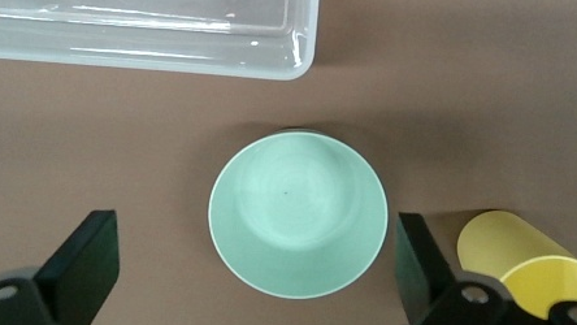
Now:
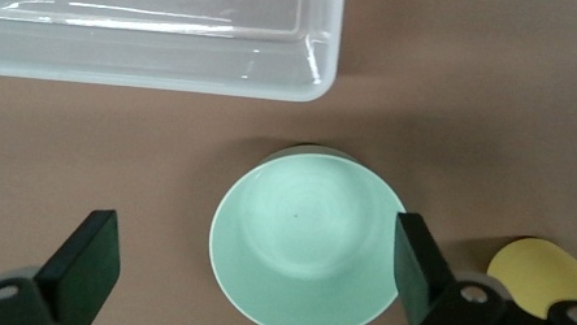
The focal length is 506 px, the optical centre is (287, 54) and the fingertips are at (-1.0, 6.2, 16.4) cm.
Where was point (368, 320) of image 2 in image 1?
[349, 282]
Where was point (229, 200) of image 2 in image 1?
[226, 176]
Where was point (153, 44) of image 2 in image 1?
[158, 39]
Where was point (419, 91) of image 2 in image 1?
[394, 83]
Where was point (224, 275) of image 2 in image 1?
[223, 245]
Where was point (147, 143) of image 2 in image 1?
[152, 128]
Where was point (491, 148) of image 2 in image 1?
[461, 135]
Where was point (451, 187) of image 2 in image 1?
[424, 166]
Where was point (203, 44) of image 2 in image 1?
[202, 38]
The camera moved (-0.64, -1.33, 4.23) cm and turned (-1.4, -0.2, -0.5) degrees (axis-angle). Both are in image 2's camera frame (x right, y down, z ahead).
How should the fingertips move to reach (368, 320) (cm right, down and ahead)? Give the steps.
Same point in image 1: (349, 282)
Lens distortion: small
Corrected for the turn = (349, 282) rotated by (1.4, 0.2, 0.5) degrees = (348, 268)
Disparity in y = 268 − 320 = -52 px
Pixels from centre = 268 − 54 = 214 px
Depth = (focal length × move down − pixels from centre × move ahead) / disparity = (506 × (-1.33) − 214 × 4.23) / (-52) = (-672.98 − 905.22) / (-52) = -1578.2 / (-52) = 30.4 cm
Right of the camera = (x − centre x) × depth / focal length = (368 − 287) × 30.4 / 506 = 4.9 cm
Down from the camera = (y − centre y) × depth / focal length = (320 − 54) × 30.4 / 506 = 16.0 cm
Offset = (right, down, depth) − fingertips = (4.9, 16.0, 30.4) − (-1.0, 6.2, 16.4) = (5.9, 9.8, 14.0) cm
Between the fingers? no
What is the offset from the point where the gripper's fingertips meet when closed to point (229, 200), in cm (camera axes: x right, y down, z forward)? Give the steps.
Same point in image 1: (226, 176)
Lens distortion: small
Corrected for the turn = (226, 176) rotated by (1.4, 0.2, 0.5) degrees = (227, 162)
Disparity in y = 162 − 200 = -38 px
Pixels from centre = 162 − 54 = 108 px
Depth = (focal length × move down − pixels from centre × move ahead) / disparity = (506 × (-1.33) − 108 × 4.23) / (-38) = (-672.98 − 456.84) / (-38) = -1129.82 / (-38) = 29.7 cm
Right of the camera = (x − centre x) × depth / focal length = (229 − 287) × 29.7 / 506 = -3.4 cm
Down from the camera = (y − centre y) × depth / focal length = (200 − 54) × 29.7 / 506 = 8.6 cm
Offset = (right, down, depth) − fingertips = (-3.4, 8.6, 29.7) − (-1.0, 6.2, 16.4) = (-2.4, 2.4, 13.3) cm
Between the fingers? no
